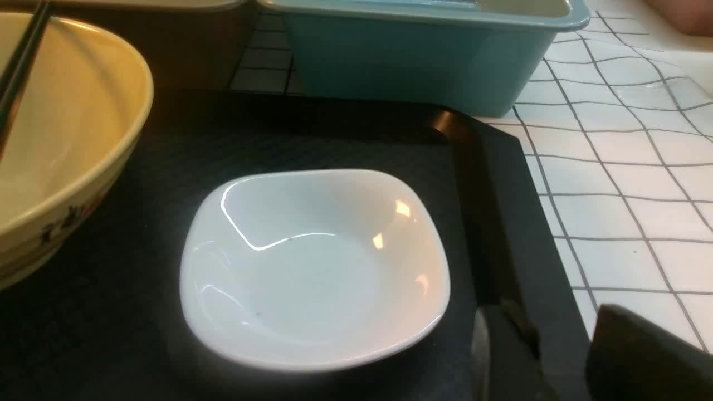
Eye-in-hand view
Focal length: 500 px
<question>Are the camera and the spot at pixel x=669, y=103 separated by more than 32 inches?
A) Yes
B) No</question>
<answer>B)</answer>
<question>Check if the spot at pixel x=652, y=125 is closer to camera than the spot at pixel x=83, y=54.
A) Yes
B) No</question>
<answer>B)</answer>
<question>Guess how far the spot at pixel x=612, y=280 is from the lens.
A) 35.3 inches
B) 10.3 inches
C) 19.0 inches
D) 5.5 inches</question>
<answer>B)</answer>
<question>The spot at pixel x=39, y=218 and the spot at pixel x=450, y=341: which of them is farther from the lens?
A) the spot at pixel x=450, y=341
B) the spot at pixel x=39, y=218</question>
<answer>A)</answer>
